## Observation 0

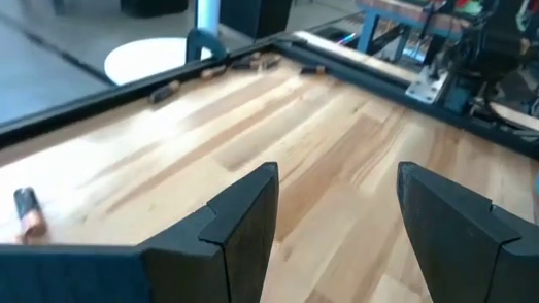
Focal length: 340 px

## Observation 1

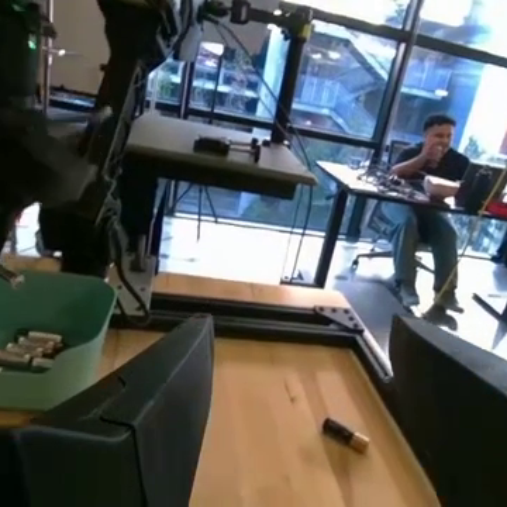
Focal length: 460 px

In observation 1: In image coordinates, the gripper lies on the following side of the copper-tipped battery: left.
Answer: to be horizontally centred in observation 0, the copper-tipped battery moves right.
